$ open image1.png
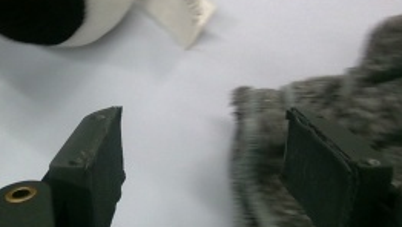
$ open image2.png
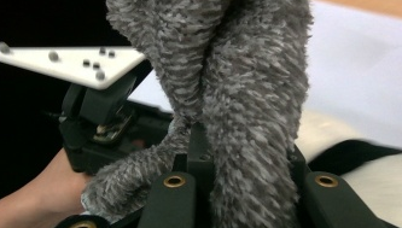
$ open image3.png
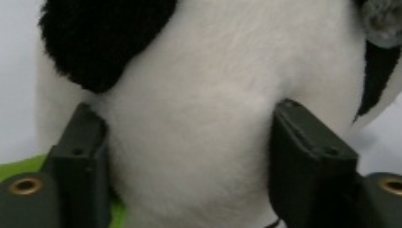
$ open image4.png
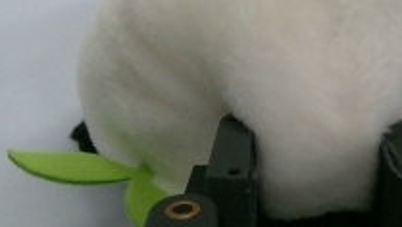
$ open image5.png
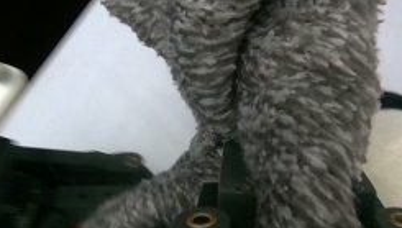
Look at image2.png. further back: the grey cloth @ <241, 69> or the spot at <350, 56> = The spot at <350, 56>.
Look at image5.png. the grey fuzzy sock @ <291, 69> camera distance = 3.0 in.
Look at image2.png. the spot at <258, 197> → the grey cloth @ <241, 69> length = 1.4 in.
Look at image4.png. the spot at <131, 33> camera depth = 4.3 in.
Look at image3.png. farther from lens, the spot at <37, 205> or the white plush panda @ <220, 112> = The white plush panda @ <220, 112>.
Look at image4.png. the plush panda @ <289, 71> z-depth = 4.0 in.
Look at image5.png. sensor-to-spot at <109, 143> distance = 12.5 in.
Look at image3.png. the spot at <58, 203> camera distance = 2.5 in.
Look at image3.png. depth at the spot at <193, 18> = 4.0 in.
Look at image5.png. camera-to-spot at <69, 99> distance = 14.4 in.
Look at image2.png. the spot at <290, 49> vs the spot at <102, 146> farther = The spot at <102, 146>.
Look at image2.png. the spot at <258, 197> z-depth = 2.6 in.
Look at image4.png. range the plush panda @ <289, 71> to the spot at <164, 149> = 1.6 in.
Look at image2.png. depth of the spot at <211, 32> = 3.2 in.
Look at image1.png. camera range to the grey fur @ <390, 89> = 7.1 in.
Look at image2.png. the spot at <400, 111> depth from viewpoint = 10.0 in.
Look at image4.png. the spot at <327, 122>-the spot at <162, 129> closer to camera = The spot at <327, 122>.
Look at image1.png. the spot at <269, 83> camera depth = 8.5 in.
